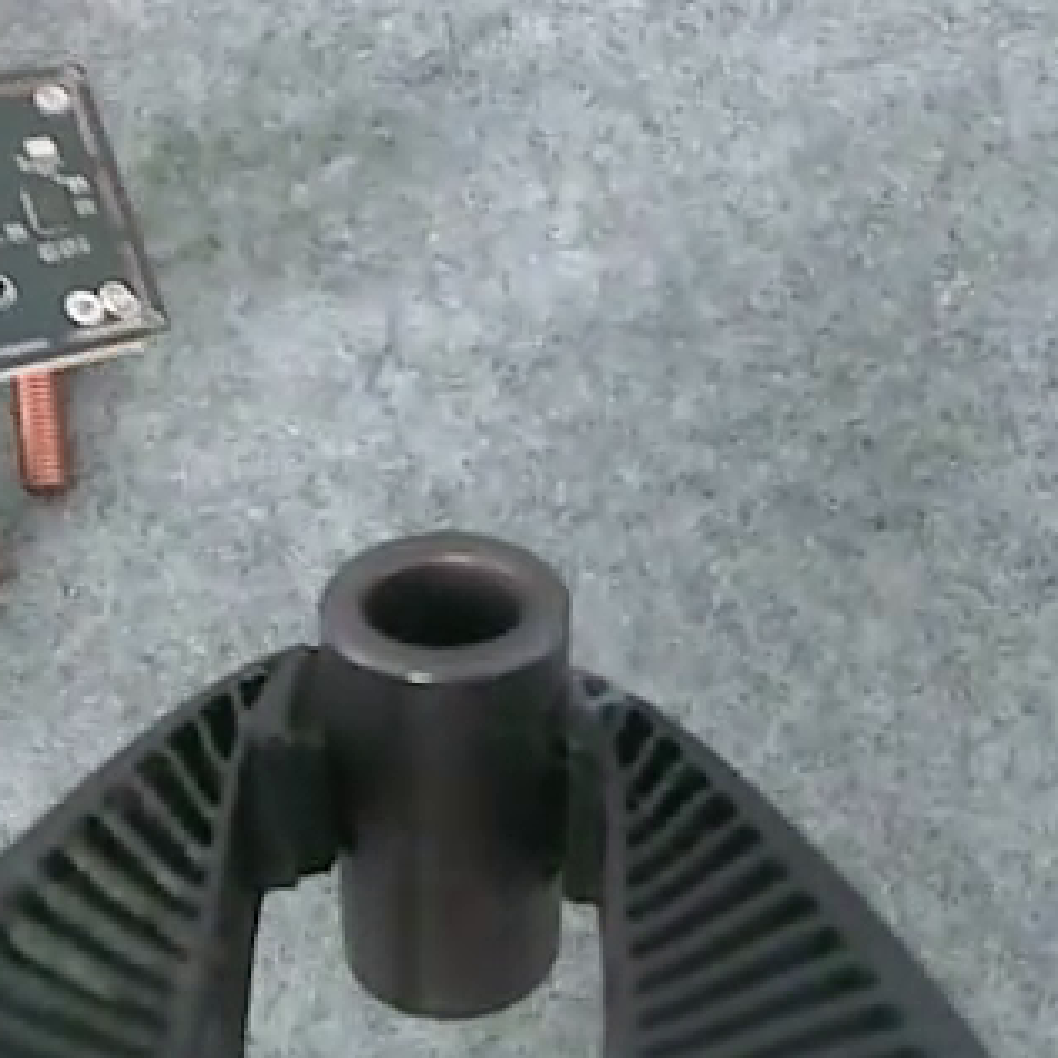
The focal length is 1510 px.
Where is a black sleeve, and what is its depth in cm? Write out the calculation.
Position in the image: (436, 865)
Edge pixels: (441, 534), (441, 1019)
Size in the image = 1019 − 534 = 485 px
Real size ≈ 4.3 cm
Distance = focal length × real size / size in the image = 1510 × 4.3 / 485 = 13.4 cm
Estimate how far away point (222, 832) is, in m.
0.107
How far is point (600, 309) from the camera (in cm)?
31.4
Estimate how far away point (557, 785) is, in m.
0.126
